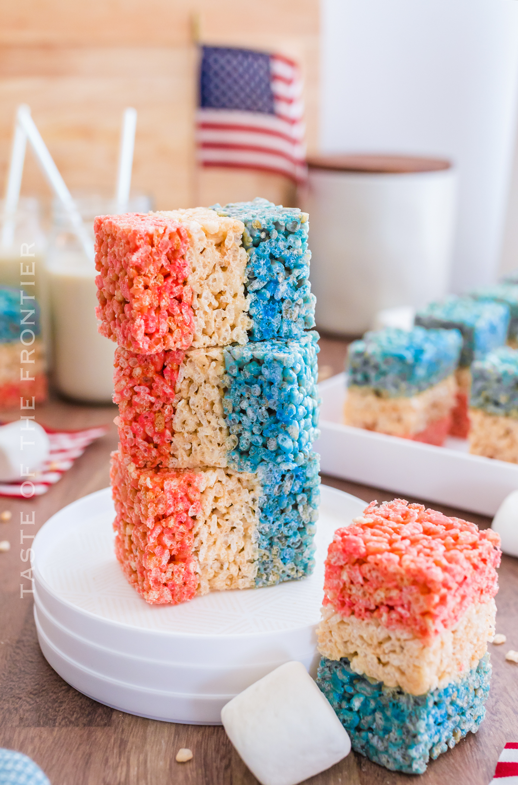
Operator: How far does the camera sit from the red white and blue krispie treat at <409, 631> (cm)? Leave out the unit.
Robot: 46.4
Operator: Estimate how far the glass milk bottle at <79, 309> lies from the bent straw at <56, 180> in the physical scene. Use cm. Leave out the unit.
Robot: 8.3
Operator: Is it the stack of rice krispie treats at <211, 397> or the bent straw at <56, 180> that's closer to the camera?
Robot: stack of rice krispie treats
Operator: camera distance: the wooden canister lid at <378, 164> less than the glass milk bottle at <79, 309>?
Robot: no
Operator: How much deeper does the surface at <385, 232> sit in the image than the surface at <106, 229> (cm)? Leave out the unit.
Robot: 43.4
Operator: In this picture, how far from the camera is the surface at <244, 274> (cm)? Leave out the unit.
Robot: 50.6
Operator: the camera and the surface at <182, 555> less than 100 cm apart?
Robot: yes
